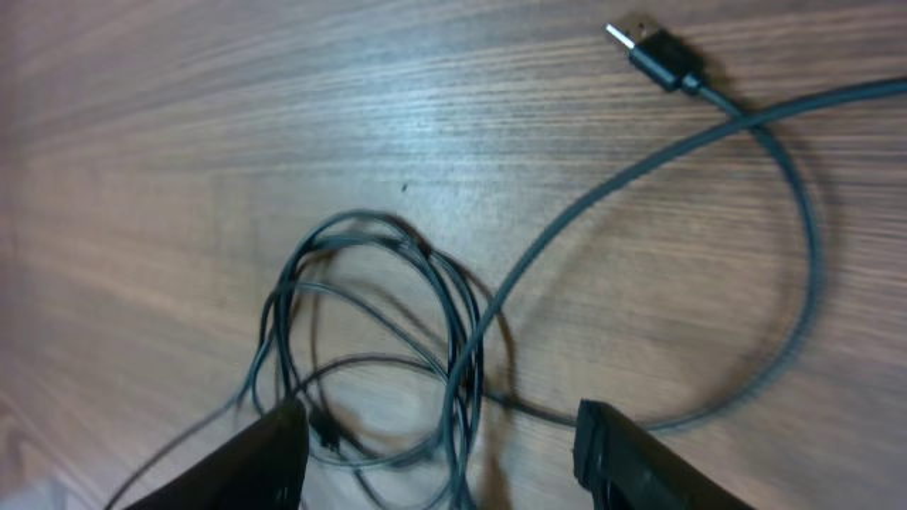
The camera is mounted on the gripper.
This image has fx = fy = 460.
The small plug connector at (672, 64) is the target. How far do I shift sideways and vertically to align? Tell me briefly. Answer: About 6.6 centimeters to the right and 6.6 centimeters up.
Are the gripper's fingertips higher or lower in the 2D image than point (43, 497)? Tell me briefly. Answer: The gripper's fingertips are higher in the 2D image.
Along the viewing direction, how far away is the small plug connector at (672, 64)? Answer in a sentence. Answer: The depth is 13.6 centimeters.
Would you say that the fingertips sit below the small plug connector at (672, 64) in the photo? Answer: Yes.
